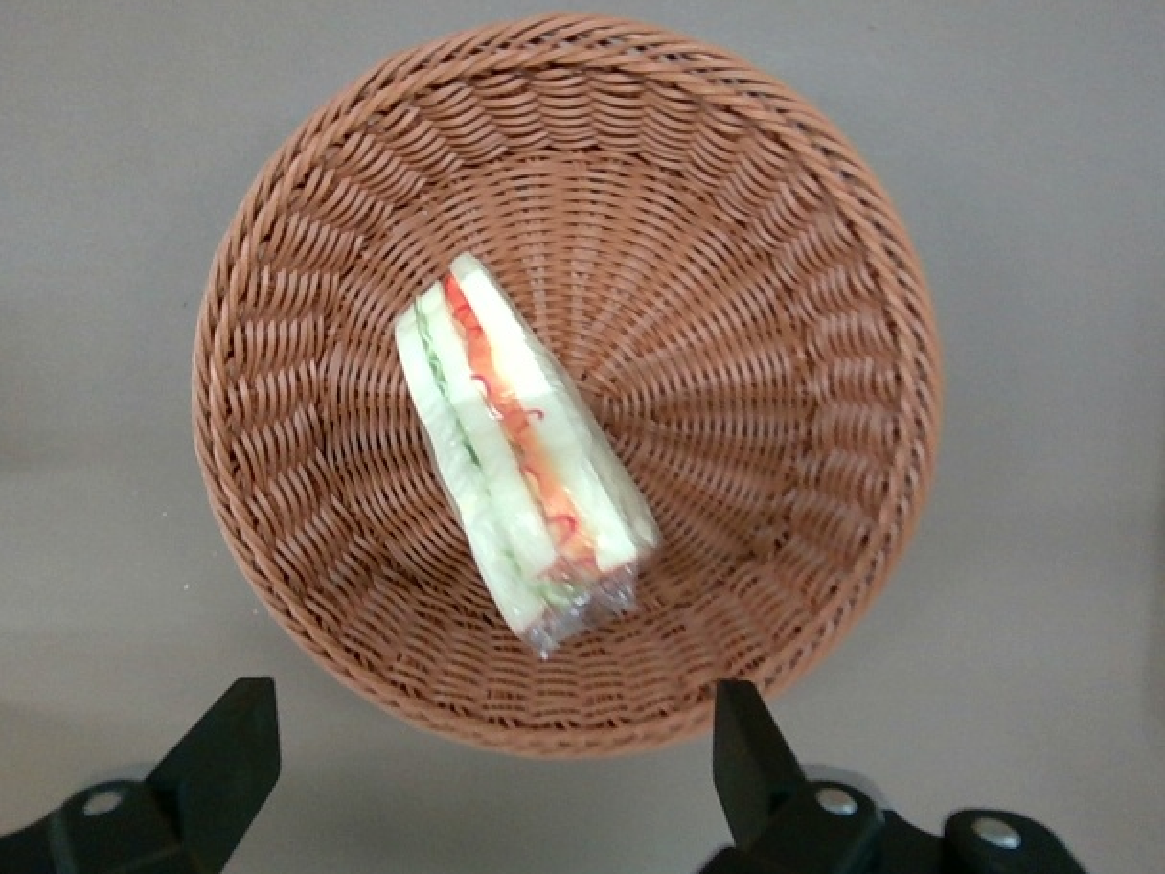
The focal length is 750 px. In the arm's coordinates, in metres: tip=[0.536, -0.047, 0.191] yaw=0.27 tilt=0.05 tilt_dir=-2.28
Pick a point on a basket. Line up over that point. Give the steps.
Basket: at (784, 269)
Spot straight below the gripper: (525, 578)
Offset right in the image ~ 0.103 m
Offset up in the image ~ 0.098 m
Image right, in the arm's axes = (cos(yaw), sin(yaw)) = (cos(0.27), sin(0.27)) = (0.964, 0.267)
Image up, in the arm's axes = (-sin(yaw), cos(yaw)) = (-0.267, 0.964)
Move = offset right * image right + offset up * image up = 0.103 * (0.964, 0.267) + 0.098 * (-0.267, 0.964) = (0.073, 0.122) m
New position = tip + move = (0.536, -0.047) + (0.073, 0.122) = (0.609, 0.075) m
Length of the move = sqrt(0.073**2 + 0.122**2) = 0.142 m
Lined up already (within 0.02 m)? 0.142 >= 0.02, so no
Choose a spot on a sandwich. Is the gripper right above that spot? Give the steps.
Sandwich: at (524, 460)
Spot straight below the gripper: (525, 578)
Offset right in the image ~ -0.001 m
Offset up in the image ~ 0.033 m
Image right, in the arm's axes = (cos(yaw), sin(yaw)) = (cos(0.27), sin(0.27)) = (0.964, 0.267)
Image up, in the arm's axes = (-sin(yaw), cos(yaw)) = (-0.267, 0.964)
Move = offset right * image right + offset up * image up = -0.001 * (0.964, 0.267) + 0.033 * (-0.267, 0.964) = (-0.010, 0.032) m
New position = tip + move = (0.536, -0.047) + (-0.010, 0.032) = (0.526, -0.015) m
Length of the move = sqrt((-0.010)**2 + 0.032**2) = 0.034 m
Lined up (within 0.02 m)? 0.034 >= 0.02, so no
